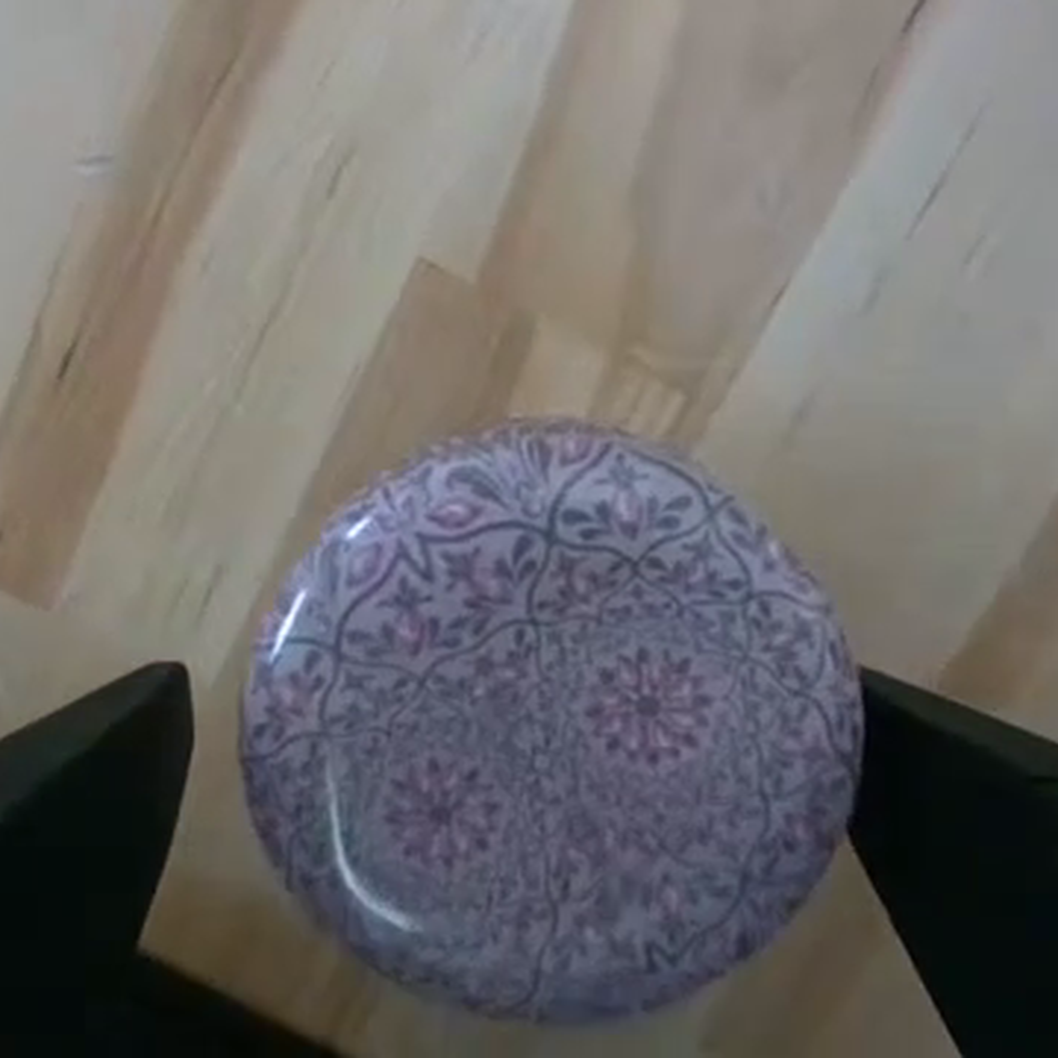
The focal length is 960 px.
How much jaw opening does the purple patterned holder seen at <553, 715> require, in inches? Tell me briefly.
The true width of the purple patterned holder seen at <553, 715> is 2.3 in.

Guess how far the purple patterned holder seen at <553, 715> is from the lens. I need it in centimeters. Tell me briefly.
The z-distance from the camera to the purple patterned holder seen at <553, 715> is 9.0 cm.

